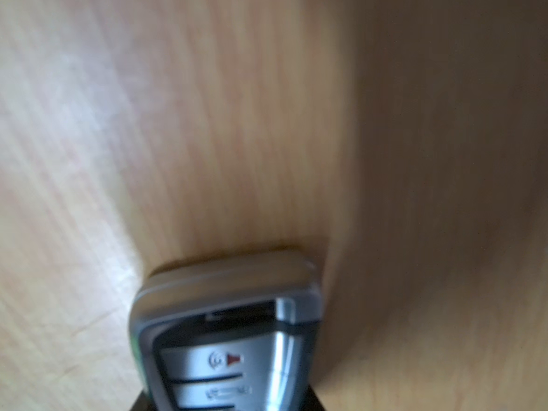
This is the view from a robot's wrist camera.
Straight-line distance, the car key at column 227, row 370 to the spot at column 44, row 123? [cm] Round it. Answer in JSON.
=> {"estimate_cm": 6}
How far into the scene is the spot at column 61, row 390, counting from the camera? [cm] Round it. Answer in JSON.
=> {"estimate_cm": 8}
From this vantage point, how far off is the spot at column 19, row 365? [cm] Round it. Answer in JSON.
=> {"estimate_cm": 8}
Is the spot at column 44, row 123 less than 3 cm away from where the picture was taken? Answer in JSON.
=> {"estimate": false}
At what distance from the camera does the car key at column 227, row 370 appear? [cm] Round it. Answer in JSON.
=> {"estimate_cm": 6}
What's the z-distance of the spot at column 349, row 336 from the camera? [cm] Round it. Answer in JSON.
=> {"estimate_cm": 9}
